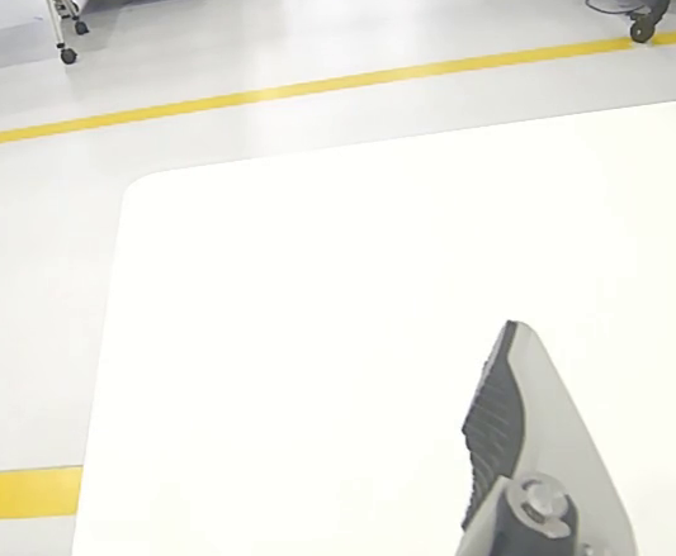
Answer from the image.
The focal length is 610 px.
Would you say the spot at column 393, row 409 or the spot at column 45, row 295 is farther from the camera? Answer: The spot at column 45, row 295.
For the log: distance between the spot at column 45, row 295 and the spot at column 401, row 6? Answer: 1.94m.
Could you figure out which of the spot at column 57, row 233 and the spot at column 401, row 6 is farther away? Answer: The spot at column 401, row 6.
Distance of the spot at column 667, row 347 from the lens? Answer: 0.37m.
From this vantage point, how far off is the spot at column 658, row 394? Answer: 0.35m.
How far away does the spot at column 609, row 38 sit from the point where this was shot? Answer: 2.29m.
